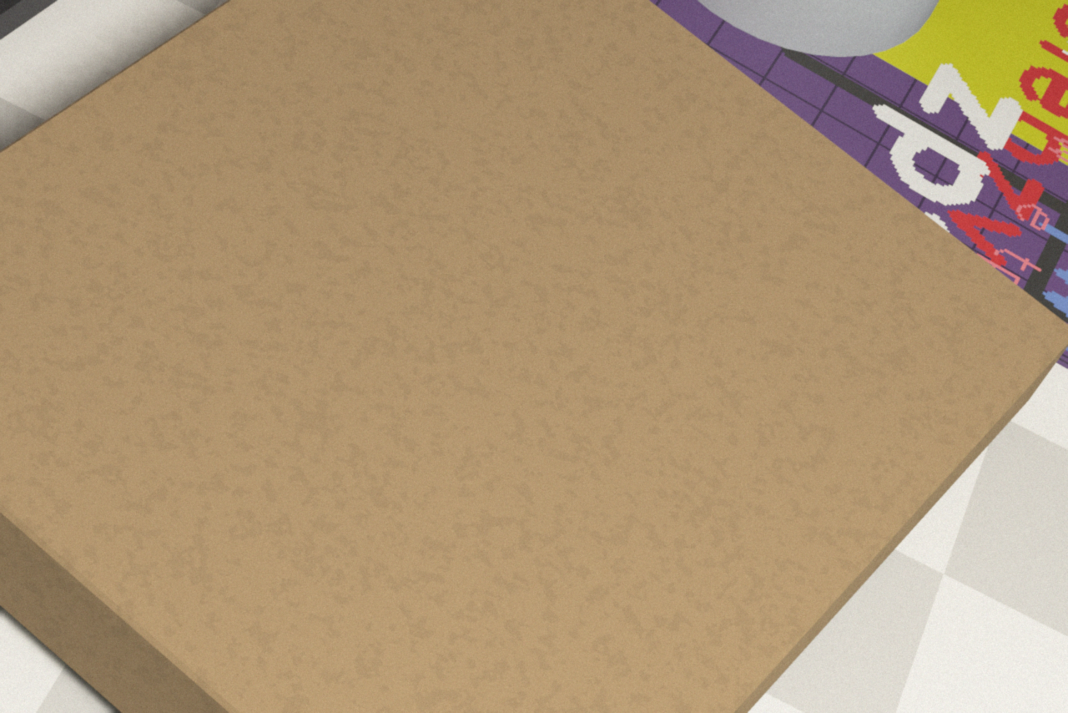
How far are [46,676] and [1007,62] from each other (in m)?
0.268

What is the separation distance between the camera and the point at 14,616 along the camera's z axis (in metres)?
0.447

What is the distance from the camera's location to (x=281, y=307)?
18.60 inches

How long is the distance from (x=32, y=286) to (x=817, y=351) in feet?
0.466

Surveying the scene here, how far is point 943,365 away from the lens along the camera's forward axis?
510 mm

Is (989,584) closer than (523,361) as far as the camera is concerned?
No

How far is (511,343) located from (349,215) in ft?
0.122

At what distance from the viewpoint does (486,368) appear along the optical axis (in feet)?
1.567

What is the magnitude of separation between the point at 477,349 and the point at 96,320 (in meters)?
0.066

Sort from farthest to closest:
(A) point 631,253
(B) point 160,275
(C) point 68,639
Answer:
(A) point 631,253, (B) point 160,275, (C) point 68,639

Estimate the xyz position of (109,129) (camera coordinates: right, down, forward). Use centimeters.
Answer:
(-7.4, -4.0, 48.5)

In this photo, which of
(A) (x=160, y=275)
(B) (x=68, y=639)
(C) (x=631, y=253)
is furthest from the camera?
(C) (x=631, y=253)

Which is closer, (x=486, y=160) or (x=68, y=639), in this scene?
(x=68, y=639)

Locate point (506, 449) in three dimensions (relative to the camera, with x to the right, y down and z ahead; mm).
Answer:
(-5, 16, 468)

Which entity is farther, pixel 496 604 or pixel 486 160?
pixel 486 160

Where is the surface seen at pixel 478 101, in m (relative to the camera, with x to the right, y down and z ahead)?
(-0.010, -0.048, 0.516)

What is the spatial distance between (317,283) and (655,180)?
0.244 feet

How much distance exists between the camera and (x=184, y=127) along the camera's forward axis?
491 millimetres

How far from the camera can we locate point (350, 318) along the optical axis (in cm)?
47.5

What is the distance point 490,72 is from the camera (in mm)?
522

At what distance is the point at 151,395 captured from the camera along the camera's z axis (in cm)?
45.3

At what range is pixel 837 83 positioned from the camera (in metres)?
0.584

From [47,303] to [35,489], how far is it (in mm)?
37
